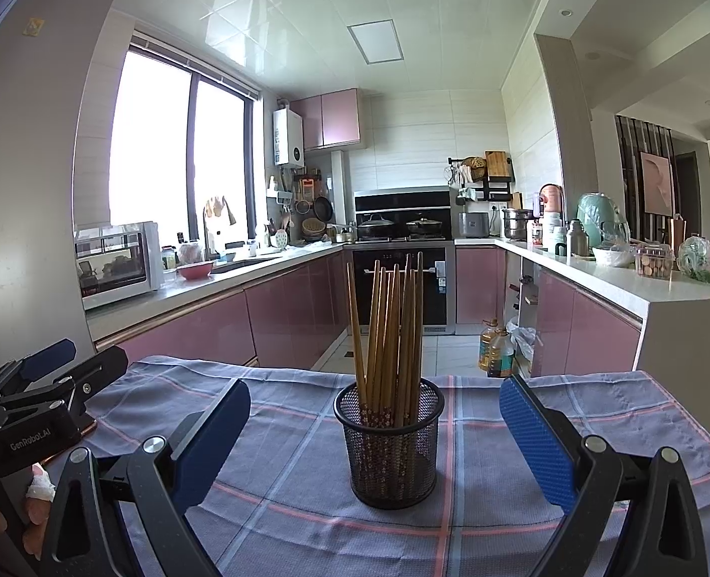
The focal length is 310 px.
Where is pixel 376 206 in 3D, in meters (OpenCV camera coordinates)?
(0.201, -0.770, 2.831)

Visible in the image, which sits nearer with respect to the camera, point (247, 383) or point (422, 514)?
point (422, 514)

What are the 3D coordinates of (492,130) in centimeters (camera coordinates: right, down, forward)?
(131.1, -154.9, 249.2)

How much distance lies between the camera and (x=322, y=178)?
9.862ft

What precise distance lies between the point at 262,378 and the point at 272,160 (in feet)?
8.047

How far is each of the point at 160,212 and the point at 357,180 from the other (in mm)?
1964

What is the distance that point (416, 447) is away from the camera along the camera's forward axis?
0.684 feet

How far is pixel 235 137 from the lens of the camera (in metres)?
2.205

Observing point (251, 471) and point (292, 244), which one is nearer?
point (251, 471)

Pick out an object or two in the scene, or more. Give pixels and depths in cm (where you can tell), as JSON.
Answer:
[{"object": "grey-blue checked cloth", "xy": [472, 515], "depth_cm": 19.2}, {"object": "black mesh cup", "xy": [389, 450]}, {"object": "oven", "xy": [401, 284], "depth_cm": 29.9}]

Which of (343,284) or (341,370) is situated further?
(343,284)

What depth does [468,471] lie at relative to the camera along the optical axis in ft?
0.807

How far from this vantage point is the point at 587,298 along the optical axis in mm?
708

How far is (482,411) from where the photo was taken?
33.0cm

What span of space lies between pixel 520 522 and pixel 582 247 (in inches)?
50.86

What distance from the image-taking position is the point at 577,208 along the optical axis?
1413mm

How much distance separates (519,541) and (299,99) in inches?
131.05

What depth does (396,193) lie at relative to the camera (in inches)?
108.94
